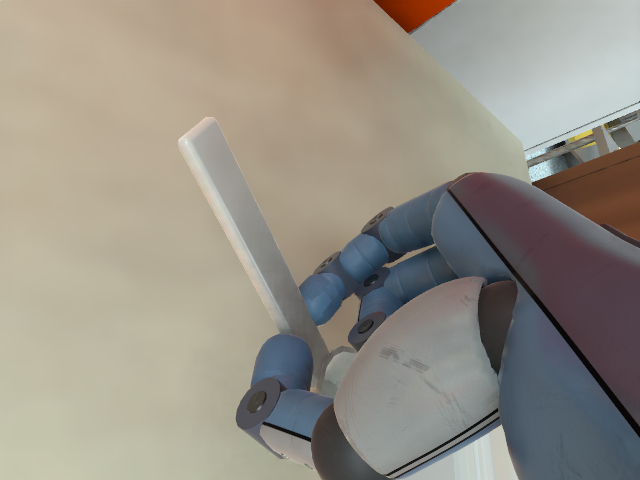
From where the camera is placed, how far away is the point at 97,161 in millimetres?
175

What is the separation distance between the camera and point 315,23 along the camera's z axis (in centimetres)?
31.4

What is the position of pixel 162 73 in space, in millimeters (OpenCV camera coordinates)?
(-68, -72, 209)

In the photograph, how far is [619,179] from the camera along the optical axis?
0.497 meters

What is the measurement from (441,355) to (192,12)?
218 mm

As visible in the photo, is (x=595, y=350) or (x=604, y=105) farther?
(x=604, y=105)

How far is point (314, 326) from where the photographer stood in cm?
14.8

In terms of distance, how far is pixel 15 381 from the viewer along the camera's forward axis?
0.136 m

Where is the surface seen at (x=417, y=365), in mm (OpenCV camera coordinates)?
(16, 20, 79)

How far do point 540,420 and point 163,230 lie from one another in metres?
0.154

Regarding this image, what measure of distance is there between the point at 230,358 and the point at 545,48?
60.7 cm

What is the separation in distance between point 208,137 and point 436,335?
0.224ft

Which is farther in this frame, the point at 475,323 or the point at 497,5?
the point at 497,5

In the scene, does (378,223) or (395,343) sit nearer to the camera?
(395,343)

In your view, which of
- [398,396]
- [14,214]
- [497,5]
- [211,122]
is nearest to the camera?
[398,396]

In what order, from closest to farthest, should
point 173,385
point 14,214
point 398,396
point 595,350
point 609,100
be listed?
point 595,350 < point 398,396 < point 14,214 < point 173,385 < point 609,100

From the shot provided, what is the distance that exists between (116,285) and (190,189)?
0.053 metres

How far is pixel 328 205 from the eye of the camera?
0.265m

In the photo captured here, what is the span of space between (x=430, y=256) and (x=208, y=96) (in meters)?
0.140

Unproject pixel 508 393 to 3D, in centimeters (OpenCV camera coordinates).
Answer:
(2.7, 2.2, 7.0)

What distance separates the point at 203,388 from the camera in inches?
6.99

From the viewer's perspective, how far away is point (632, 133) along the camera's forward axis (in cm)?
422.2

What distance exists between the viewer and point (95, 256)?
16.4 cm
